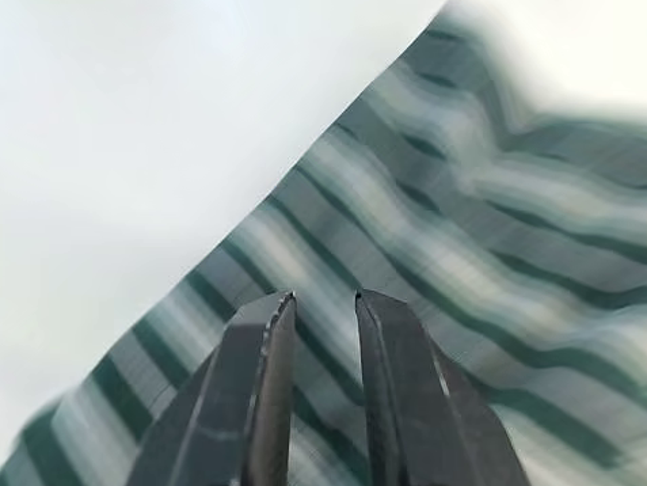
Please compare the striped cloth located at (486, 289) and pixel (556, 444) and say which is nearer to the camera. pixel (556, 444)
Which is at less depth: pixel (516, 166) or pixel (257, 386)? pixel (257, 386)
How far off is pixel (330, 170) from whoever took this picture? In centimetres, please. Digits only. 16.0
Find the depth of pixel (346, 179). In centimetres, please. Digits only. 15.6
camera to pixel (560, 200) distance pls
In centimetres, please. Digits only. 15.0
